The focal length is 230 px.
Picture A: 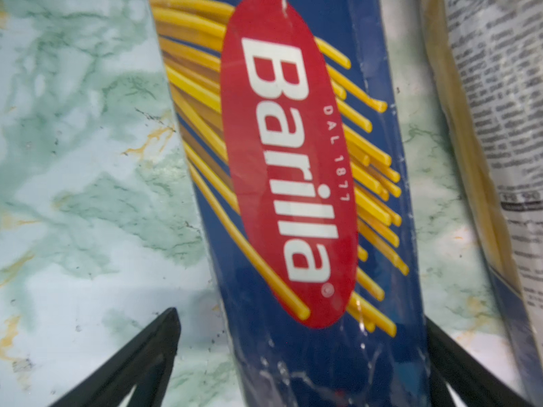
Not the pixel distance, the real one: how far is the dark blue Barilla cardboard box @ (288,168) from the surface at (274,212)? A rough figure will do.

Roughly 1 centimetre.

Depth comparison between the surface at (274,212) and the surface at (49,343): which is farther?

The surface at (49,343).

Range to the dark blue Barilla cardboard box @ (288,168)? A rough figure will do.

Looks like 6 centimetres.

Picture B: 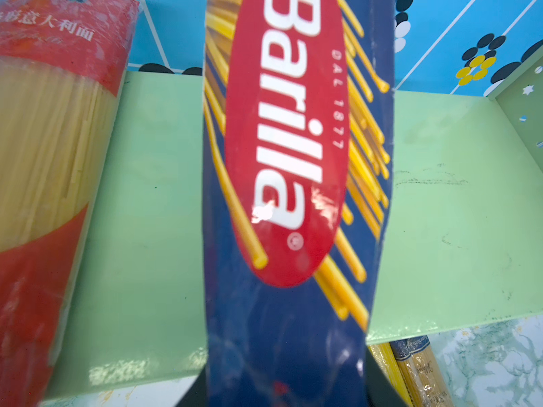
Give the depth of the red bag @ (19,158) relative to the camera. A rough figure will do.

About 12 centimetres.

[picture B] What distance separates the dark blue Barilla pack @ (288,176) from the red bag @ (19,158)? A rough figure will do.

~14 centimetres

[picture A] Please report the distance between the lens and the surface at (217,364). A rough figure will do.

Its depth is about 12 centimetres.

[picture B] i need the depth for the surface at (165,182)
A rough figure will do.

It's 15 centimetres away.

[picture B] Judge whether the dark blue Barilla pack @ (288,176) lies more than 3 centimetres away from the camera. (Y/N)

Y

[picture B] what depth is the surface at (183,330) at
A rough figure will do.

The camera is 13 centimetres from the surface at (183,330).

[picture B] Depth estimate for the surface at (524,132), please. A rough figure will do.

The camera is 21 centimetres from the surface at (524,132).

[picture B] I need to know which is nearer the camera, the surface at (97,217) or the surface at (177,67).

The surface at (97,217) sits closer.

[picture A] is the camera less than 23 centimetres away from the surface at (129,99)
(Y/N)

Y

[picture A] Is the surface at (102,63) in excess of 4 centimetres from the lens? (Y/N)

Y

